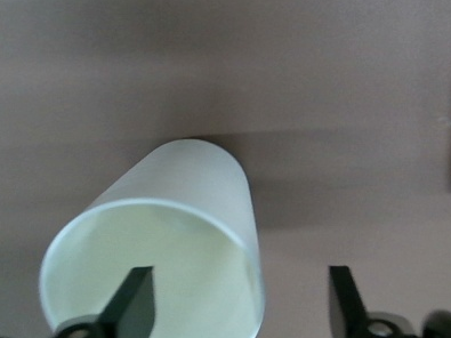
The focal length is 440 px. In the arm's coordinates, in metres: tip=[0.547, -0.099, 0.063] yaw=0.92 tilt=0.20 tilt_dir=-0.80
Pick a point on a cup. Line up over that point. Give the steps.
Cup: at (202, 251)
Spot straight below the gripper: (239, 276)
Gap right in the picture ≈ -0.020 m
Gap up in the picture ≈ -0.013 m, after correcting for the viewing angle (in raw pixels, the point is above the landing spot)
Picture right, in the arm's axes = (cos(yaw), sin(yaw)) = (cos(0.92), sin(0.92)) = (0.606, 0.796)
Picture up, in the arm's axes = (-sin(yaw), cos(yaw)) = (-0.796, 0.606)
Move = gap right × picture right + gap up × picture up = -0.020 × (0.606, 0.796) + (-0.013) × (-0.796, 0.606) = (-0.002, -0.024) m
Goal = tip + move = (0.547, -0.099) + (-0.002, -0.024) = (0.545, -0.123) m
Length of the move = √((-0.002)² + (-0.024)²) = 0.024 m
Lined up before the move (within 0.02 m)? 0.024 ≥ 0.02, so no
